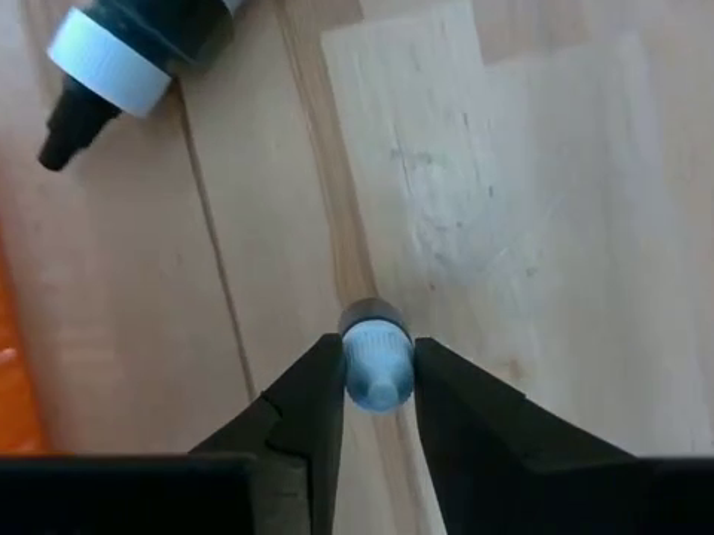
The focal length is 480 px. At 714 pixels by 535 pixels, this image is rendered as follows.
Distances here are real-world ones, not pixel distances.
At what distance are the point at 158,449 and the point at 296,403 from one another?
0.287ft

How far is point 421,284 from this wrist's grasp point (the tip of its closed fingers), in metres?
0.029

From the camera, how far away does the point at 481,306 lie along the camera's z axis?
0.131 m

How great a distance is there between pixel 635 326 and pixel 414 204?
0.222ft

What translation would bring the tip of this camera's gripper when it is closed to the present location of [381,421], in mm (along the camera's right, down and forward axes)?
(2, 23, 25)

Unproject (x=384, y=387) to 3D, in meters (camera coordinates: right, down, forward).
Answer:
(0.005, 0.022, 0.090)

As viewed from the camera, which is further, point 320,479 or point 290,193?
point 290,193

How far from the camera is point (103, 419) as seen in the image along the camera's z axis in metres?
0.136

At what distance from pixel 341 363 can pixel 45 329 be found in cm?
9.7

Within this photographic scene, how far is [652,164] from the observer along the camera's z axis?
5.02 inches

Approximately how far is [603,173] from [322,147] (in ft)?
0.241

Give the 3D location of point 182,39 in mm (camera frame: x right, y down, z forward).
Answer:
(-41, -53, 110)

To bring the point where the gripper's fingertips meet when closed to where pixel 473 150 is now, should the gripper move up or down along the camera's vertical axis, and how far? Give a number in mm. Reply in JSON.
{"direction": "up", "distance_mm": 51}

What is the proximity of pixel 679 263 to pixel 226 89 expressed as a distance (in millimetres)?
128

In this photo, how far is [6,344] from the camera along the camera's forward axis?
0.429 feet

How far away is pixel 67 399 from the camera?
5.34 inches

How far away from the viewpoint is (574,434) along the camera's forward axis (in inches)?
2.56

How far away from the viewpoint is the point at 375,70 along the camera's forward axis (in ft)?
0.414

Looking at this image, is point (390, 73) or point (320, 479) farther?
point (390, 73)

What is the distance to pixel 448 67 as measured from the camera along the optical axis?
0.126 meters

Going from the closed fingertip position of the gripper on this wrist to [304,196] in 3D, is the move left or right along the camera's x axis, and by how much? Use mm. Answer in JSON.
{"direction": "left", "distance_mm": 19}

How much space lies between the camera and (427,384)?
3.58 inches

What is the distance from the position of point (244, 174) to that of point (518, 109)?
0.242ft

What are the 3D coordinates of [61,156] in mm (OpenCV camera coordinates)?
(-75, -28, 119)

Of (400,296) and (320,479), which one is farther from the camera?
(400,296)
